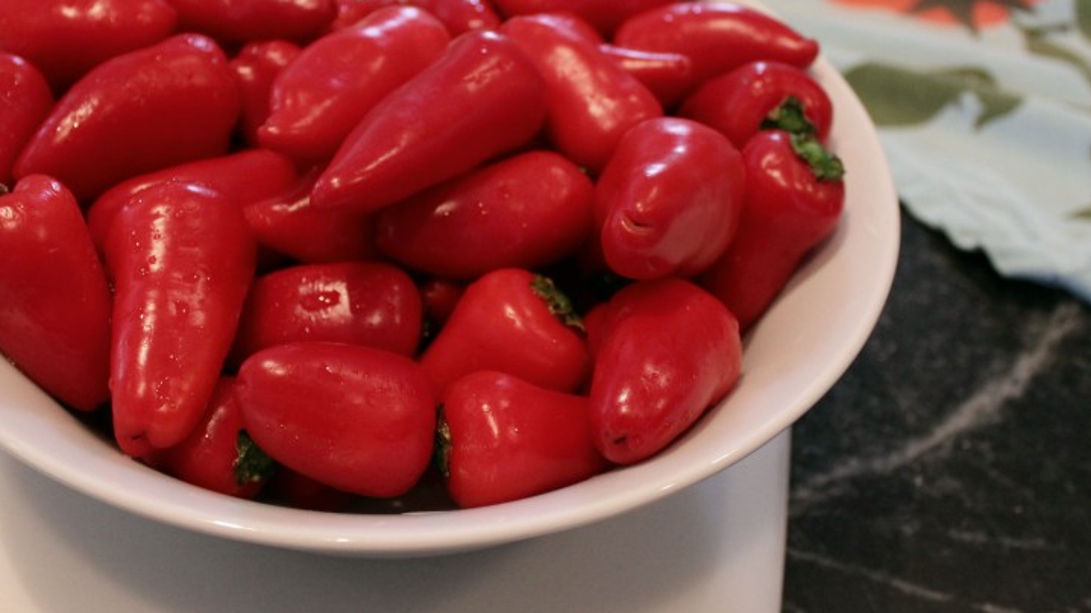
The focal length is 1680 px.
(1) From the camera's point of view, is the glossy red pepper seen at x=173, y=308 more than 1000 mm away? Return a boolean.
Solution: False
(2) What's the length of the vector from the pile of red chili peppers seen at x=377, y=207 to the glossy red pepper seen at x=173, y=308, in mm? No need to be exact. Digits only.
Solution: 63
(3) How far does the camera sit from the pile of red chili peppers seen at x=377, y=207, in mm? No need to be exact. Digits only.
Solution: 466
